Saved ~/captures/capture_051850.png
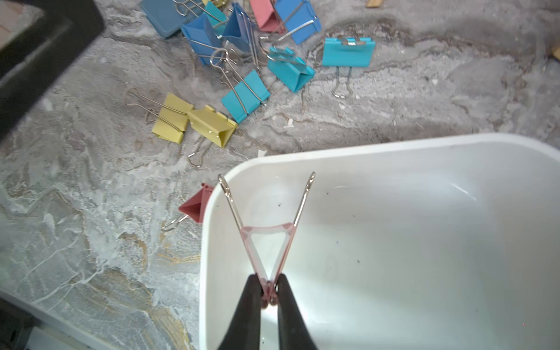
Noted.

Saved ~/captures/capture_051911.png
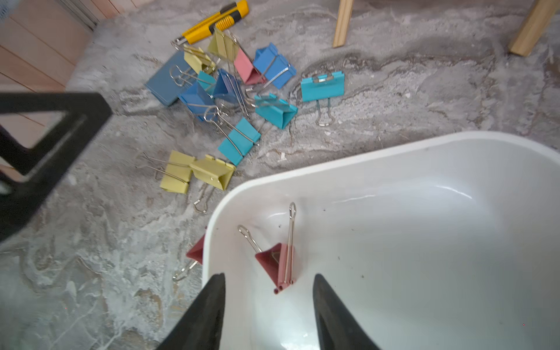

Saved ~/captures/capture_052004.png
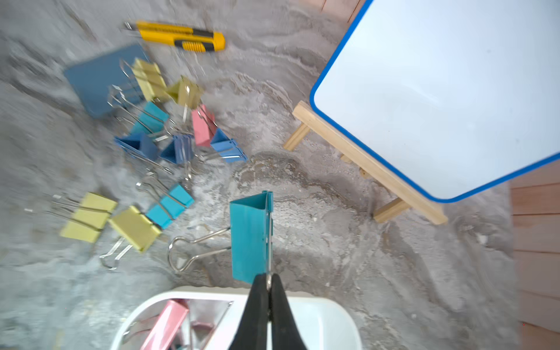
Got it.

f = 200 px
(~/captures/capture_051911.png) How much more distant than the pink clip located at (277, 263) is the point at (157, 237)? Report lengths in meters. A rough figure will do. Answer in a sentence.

Relative to the camera, the point at (157, 237) is deeper than the pink clip located at (277, 263) by 0.10 m.

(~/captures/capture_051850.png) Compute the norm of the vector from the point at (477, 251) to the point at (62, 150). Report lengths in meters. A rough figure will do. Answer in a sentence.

The segment joining the point at (477, 251) and the point at (62, 150) has a length of 0.52 m.

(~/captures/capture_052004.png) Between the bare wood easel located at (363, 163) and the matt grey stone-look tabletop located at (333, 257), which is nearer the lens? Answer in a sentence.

In the comparison between the matt grey stone-look tabletop located at (333, 257) and the bare wood easel located at (363, 163), the closer to the camera is the bare wood easel.

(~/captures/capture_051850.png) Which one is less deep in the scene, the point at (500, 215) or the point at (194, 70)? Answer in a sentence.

In the comparison between the point at (500, 215) and the point at (194, 70), the closer to the camera is the point at (500, 215).

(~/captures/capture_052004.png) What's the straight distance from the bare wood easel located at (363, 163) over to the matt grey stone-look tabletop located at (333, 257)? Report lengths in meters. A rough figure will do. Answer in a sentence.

The vector from the bare wood easel located at (363, 163) to the matt grey stone-look tabletop located at (333, 257) has a length of 0.14 m.

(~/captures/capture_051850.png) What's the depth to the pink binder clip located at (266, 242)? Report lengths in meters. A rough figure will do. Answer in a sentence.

Along the camera's viewing axis, the pink binder clip located at (266, 242) is 0.20 m out.

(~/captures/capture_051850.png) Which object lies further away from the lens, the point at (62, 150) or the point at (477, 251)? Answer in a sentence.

Measured from the camera, the farther of the point at (62, 150) and the point at (477, 251) is the point at (62, 150).

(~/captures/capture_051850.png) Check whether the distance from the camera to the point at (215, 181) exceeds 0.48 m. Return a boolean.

False

